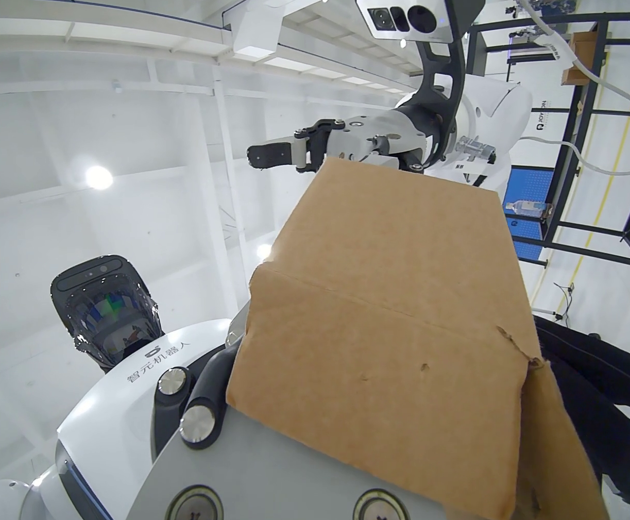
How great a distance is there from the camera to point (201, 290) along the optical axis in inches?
155.62

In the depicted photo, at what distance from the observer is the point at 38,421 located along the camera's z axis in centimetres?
275.2

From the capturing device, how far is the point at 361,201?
0.097 metres

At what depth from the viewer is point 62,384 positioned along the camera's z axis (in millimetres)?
2895

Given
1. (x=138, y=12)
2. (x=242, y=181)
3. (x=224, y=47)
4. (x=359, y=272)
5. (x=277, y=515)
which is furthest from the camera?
(x=242, y=181)

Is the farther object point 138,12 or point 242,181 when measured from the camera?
point 242,181

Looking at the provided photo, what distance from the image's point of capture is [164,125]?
2964 mm

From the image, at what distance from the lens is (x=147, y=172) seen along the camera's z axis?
296.7 cm

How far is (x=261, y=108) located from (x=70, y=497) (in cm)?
459.8

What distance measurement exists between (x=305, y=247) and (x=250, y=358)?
1.36 inches

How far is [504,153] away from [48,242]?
3875 mm

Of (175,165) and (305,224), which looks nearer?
(305,224)

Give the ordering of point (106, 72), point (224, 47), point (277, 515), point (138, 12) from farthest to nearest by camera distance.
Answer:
point (224, 47) > point (106, 72) > point (138, 12) > point (277, 515)

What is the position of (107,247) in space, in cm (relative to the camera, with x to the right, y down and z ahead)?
(-263.8, -14.8, 289.0)

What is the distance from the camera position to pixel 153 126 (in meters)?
2.878

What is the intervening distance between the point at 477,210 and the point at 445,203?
12 millimetres

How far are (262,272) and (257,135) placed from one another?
4491mm

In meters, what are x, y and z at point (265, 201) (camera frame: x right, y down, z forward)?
(-0.972, -1.030, 4.400)

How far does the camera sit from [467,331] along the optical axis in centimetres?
6.4

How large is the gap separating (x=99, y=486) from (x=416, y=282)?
13.57 inches

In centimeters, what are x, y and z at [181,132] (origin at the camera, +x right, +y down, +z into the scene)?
(-183.4, -171.0, 313.0)

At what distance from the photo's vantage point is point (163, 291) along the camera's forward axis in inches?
139.29

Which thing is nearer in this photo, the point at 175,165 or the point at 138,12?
the point at 138,12
